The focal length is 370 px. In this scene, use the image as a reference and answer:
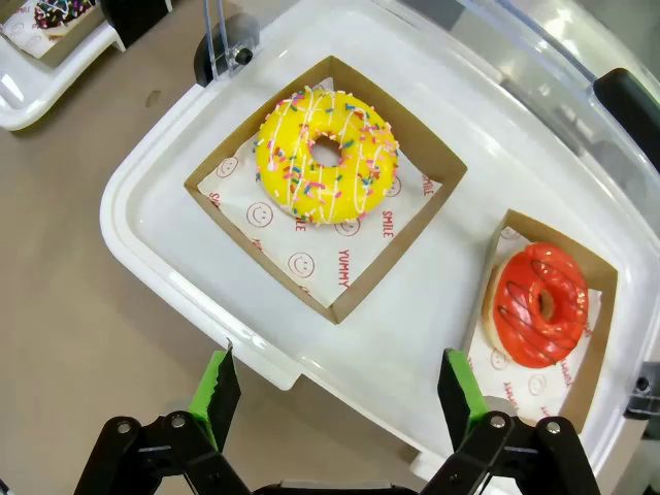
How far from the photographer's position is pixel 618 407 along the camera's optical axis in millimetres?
249

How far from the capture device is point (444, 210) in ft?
0.882

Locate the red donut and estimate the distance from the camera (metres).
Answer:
(539,304), 0.243 metres

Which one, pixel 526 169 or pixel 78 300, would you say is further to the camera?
pixel 526 169

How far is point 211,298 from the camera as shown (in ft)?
0.759

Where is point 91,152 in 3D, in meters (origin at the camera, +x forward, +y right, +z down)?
(0.245, -0.189, -0.082)

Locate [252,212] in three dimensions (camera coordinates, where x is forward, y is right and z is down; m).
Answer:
(0.246, -0.053, -0.029)

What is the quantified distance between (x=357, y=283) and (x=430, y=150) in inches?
4.20

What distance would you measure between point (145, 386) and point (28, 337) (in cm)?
11.0

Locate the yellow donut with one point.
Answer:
(326, 155)

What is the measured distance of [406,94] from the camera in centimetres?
28.1

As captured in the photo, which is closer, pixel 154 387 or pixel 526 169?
pixel 154 387

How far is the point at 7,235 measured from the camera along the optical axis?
22.4 centimetres

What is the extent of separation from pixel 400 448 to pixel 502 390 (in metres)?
0.089

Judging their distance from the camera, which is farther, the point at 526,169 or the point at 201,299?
the point at 526,169

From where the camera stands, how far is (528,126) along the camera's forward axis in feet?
0.950

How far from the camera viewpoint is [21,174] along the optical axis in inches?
9.15

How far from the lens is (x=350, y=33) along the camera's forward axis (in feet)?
0.928

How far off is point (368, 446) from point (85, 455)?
215mm
